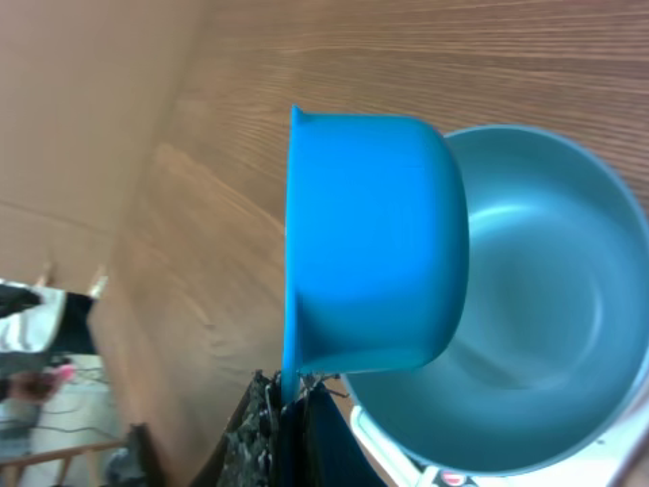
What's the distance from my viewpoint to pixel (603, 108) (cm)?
Roughly 29 cm.
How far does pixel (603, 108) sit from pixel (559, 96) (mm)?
Roughly 32 mm.
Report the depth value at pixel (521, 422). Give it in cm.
Roughly 23 cm.
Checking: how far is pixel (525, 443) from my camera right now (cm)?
Roughly 21 cm.
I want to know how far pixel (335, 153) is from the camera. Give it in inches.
Roughly 4 in.
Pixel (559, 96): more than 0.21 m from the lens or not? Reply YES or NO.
YES.
